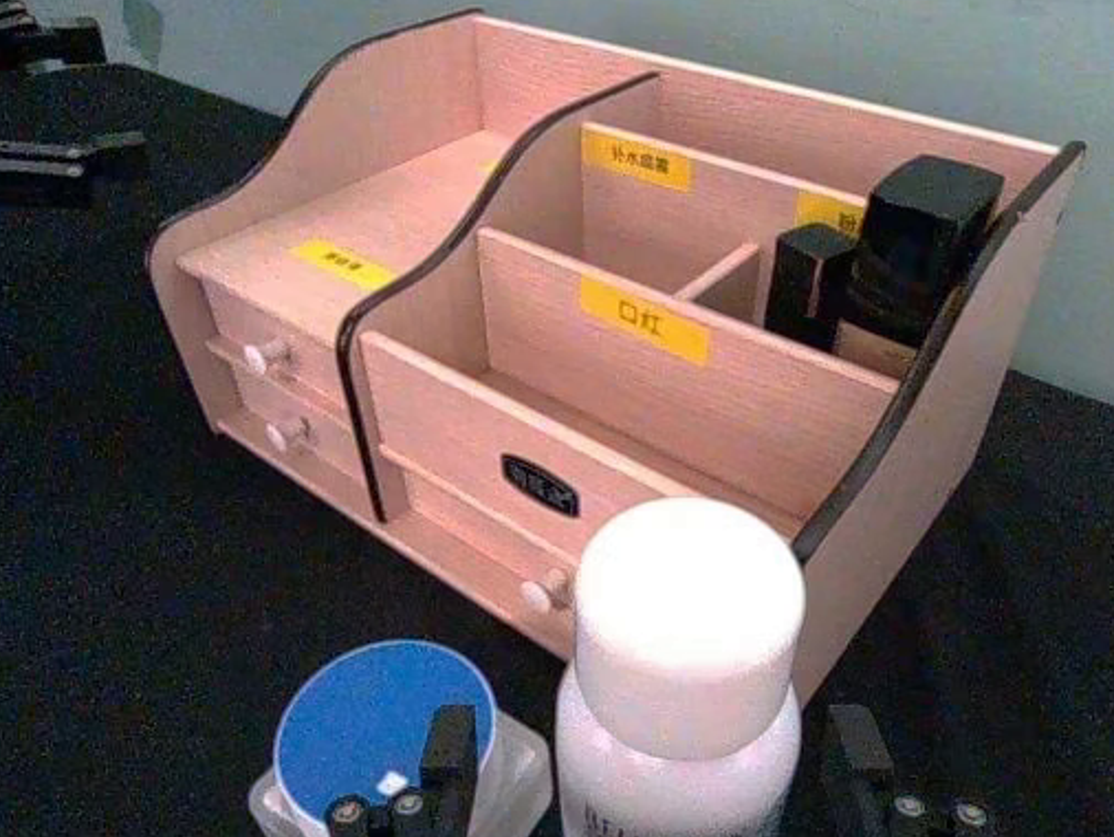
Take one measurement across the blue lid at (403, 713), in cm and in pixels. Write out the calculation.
True size ≈ 5.2 cm
Edge pixels: (276, 756), (487, 685)
Size in the image = √((487 − 276)² + (756 − 685)²) = 223 px
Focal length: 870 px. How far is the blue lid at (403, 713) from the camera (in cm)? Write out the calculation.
Depth = focal length × true size / size in the image = 870 × 5.2 / 223 = 20.3 cm
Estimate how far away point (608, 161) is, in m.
0.328
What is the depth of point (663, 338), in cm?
27.4
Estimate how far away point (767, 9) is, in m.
0.413
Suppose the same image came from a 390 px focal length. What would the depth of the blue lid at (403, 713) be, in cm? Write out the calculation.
Depth = focal length × true size / size in the image = 390 × 5.2 / 223 = 9.1 cm
